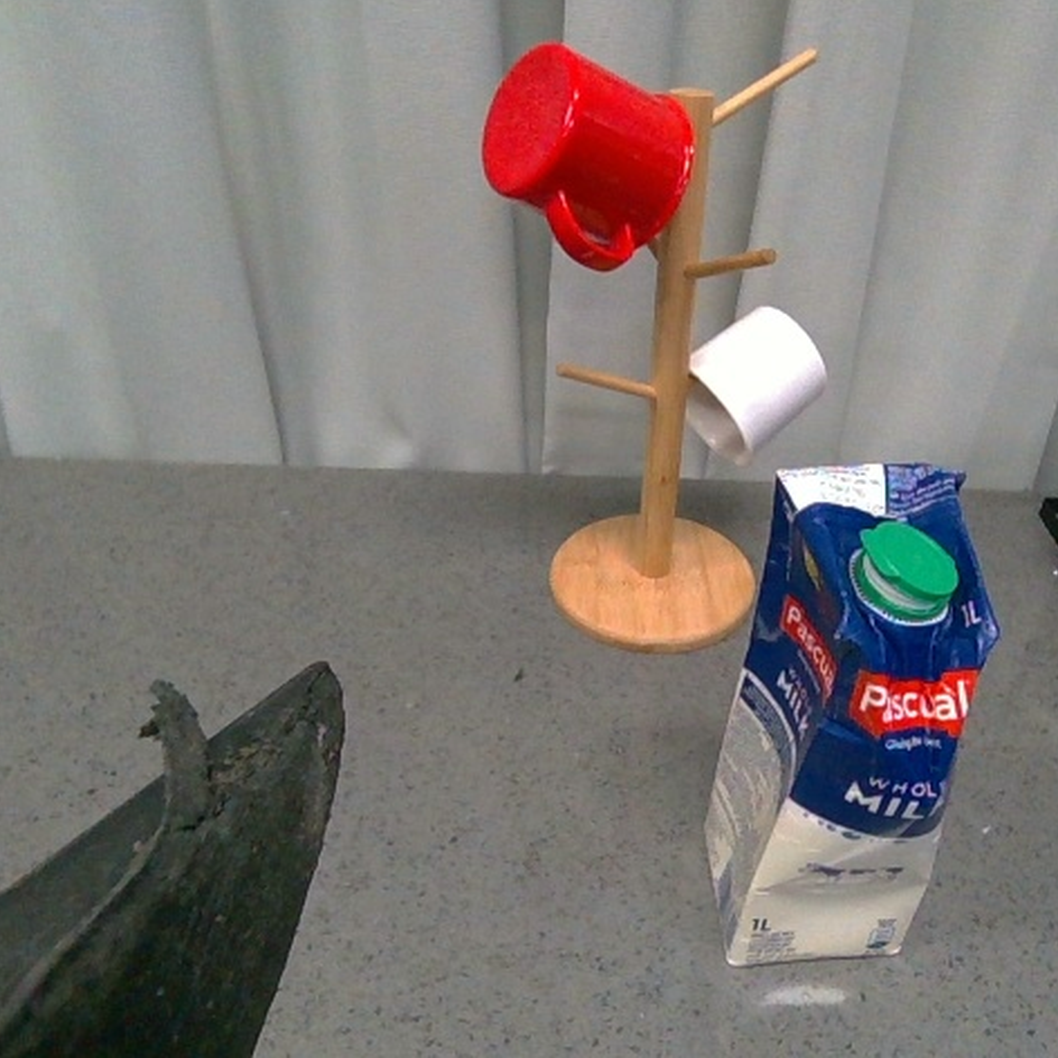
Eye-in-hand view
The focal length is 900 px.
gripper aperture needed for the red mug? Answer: Approximately 9.4 centimetres
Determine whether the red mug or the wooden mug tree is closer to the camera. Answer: The red mug
